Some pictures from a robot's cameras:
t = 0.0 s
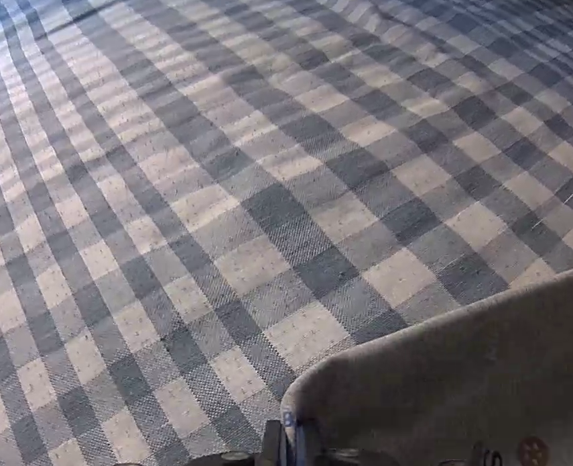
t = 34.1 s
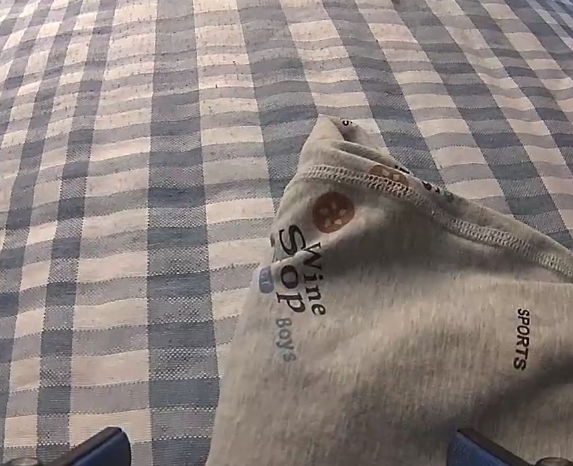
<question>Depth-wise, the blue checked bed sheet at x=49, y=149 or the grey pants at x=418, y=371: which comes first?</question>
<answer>the grey pants</answer>
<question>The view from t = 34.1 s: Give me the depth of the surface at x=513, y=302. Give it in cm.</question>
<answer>16.0 centimetres</answer>
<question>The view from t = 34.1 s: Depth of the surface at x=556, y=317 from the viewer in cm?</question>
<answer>15.4 centimetres</answer>
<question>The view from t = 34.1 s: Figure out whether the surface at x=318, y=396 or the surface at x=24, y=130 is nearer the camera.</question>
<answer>the surface at x=318, y=396</answer>
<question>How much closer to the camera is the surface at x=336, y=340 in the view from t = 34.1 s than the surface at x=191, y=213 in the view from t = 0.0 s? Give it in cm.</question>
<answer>12.6 centimetres</answer>
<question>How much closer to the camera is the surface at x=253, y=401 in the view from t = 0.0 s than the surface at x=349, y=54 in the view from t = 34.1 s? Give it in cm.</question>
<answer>10.5 centimetres</answer>
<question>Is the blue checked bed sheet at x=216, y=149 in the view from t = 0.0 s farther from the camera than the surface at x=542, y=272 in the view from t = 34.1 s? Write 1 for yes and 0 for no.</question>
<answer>1</answer>
